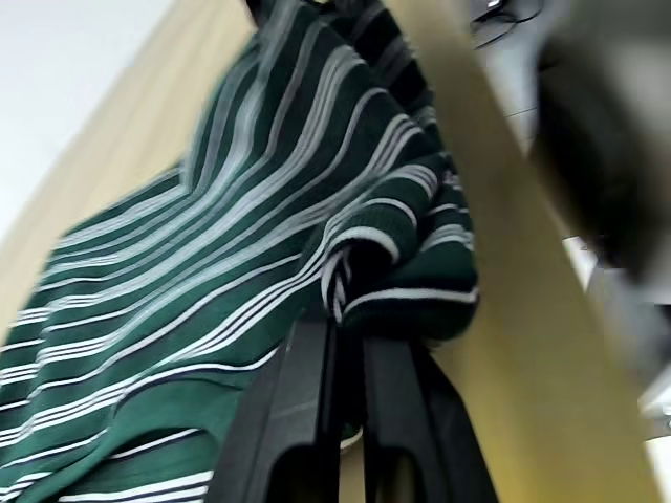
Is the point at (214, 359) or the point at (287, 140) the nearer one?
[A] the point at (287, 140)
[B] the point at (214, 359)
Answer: B
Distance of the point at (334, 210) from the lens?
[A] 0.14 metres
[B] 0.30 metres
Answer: A
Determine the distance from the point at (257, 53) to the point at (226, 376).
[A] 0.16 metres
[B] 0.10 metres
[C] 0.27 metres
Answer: A
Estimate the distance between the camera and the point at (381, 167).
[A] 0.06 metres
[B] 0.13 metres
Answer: B
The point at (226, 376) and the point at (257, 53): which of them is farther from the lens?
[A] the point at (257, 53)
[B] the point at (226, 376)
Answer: A
